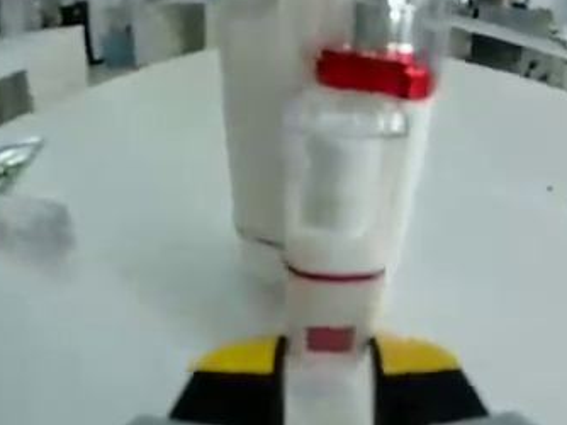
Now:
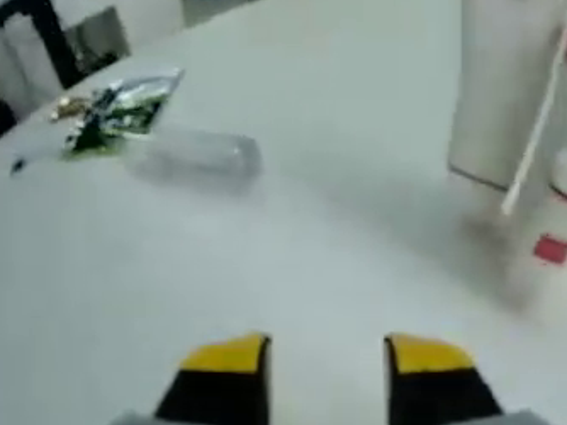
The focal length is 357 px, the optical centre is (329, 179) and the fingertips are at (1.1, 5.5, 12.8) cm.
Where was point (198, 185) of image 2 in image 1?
[22, 253]
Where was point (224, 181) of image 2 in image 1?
[43, 250]
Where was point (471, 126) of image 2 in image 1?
[242, 177]
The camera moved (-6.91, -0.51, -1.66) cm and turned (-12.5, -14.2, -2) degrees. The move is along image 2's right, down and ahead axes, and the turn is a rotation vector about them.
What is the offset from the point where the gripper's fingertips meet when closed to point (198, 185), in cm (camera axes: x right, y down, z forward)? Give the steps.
Match in image 1: (22, 253)
Lens distortion: too large to triangulate
Depth ≈ 25.1 cm
Right of the camera ≈ -9.7 cm
Down from the camera ≈ 0.5 cm
From the fingertips = (right, down, depth) − fingertips = (-9.7, 0.5, 25.1) − (1.1, 5.5, 12.8) = (-10.8, -5.0, 12.3) cm
Would closing now pinch that exact spot? no
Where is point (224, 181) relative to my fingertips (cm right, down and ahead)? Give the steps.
Match in image 1: (43, 250)
Lens distortion: too large to triangulate
Depth ≈ 25.3 cm
Right of the camera ≈ -7.6 cm
Down from the camera ≈ 0.1 cm
From the fingertips = (right, down, depth) − fingertips = (-7.6, 0.1, 25.3) − (1.1, 5.5, 12.8) = (-8.7, -5.4, 12.5) cm
Would closing now pinch that exact spot? no
